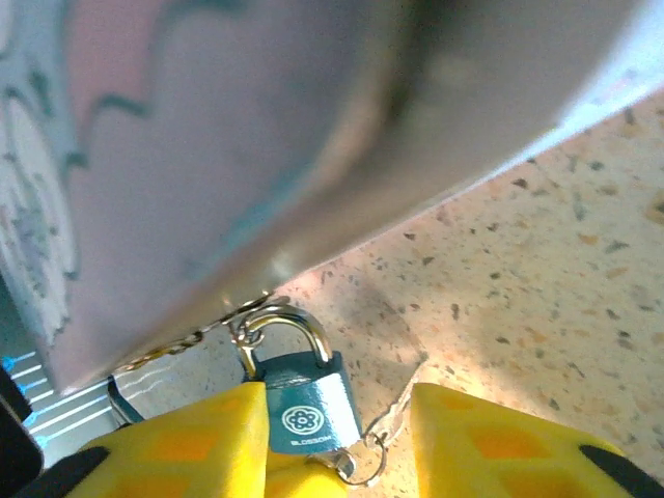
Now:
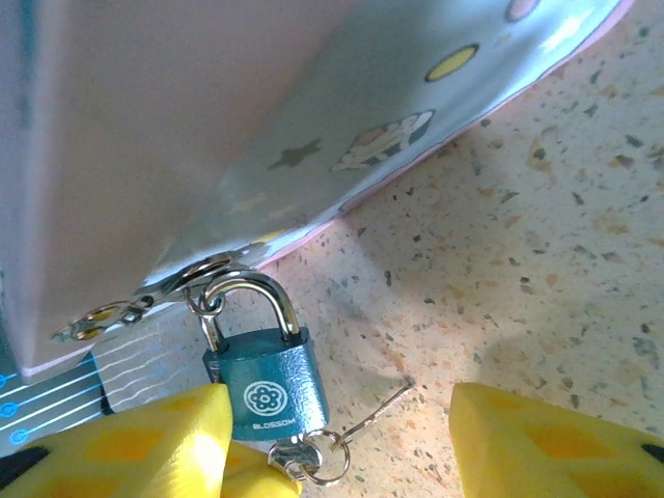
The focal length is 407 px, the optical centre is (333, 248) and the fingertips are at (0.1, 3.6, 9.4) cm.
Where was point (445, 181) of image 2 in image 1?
[538, 221]
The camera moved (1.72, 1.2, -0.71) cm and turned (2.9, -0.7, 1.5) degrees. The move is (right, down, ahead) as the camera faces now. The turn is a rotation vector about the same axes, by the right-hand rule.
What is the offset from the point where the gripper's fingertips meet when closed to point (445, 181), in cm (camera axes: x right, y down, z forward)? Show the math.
In image 1: (538, 221)
Lens distortion: small
Corrected for the turn = (538, 221) rotated by (-2.9, 0.7, -1.5) degrees = (543, 236)
Shift in x = 543 − 445 = 98 px
Pixels from centre = 543 − 333 = 210 px
Depth = (focal length × move right − pixels from centre × move ahead) / shift = (407 × 1.72 − 210 × (-0.71)) / 98 = (700.04 − (-149.1)) / 98 = 849.14 / 98 = 8.7 cm
Right of the camera = (x − centre x) × depth / focal length = (445 − 333) × 8.7 / 407 = 2.4 cm
Down from the camera = (y − centre y) × depth / focal length = (181 − 248) × 8.7 / 407 = -1.4 cm
Offset = (right, down, depth) − fingertips = (2.4, -1.4, 8.7) − (0.1, 3.6, 9.4) = (2.3, -5.0, -0.7) cm
Is that point where the fingertips would close? no
